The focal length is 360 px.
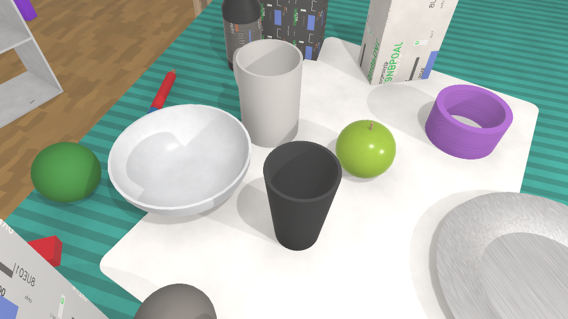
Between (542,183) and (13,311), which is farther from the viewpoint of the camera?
(542,183)

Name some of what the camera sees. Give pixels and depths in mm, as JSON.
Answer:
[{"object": "cup", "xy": [302, 181], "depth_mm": 371}, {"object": "ball", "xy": [65, 172], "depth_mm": 372}, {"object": "marker", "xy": [163, 92], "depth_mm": 524}, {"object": "bowl", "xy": [180, 159], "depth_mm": 452}]

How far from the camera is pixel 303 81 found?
1.857 feet

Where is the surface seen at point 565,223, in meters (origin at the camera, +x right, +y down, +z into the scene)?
(0.306, 0.070, 0.396)

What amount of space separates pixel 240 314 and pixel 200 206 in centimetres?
10.8

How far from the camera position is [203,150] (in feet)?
1.51

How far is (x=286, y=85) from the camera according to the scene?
405mm

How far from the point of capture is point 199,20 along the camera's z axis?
26.89 inches

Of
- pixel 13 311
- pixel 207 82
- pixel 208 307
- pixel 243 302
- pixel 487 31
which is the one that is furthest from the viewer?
pixel 487 31

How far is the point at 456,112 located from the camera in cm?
51.9

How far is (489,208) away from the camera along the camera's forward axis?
0.41 m

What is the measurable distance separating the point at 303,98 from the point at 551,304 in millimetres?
374

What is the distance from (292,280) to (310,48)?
0.38m

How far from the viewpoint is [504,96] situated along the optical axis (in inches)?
21.77

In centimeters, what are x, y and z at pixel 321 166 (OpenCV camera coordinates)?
(3.5, 0.6, 34.6)

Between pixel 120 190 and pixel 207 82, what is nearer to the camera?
pixel 120 190

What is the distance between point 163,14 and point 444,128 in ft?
8.14

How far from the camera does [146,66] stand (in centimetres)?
211.2
